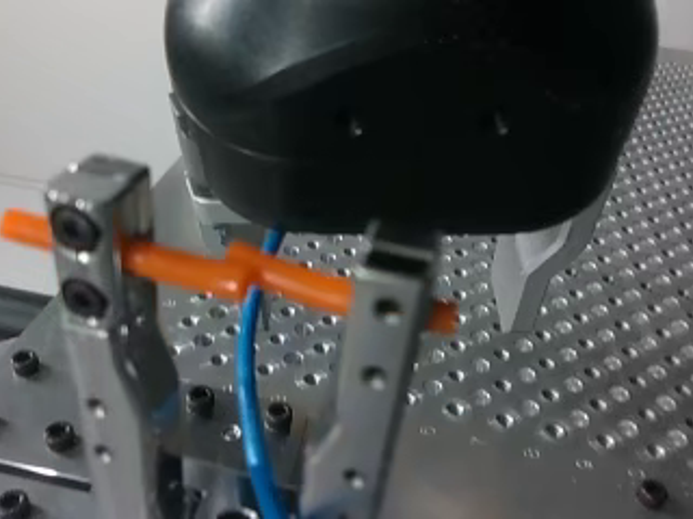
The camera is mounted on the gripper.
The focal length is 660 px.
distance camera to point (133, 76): 1.42 m
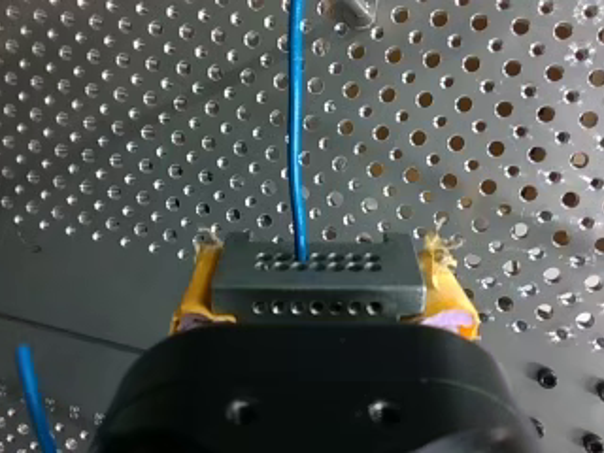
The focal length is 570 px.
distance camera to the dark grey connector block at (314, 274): 0.11 m
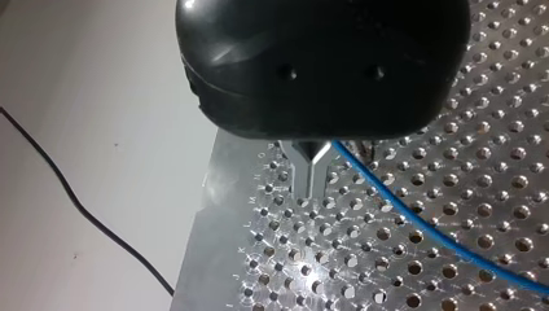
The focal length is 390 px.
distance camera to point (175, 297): 0.30 m
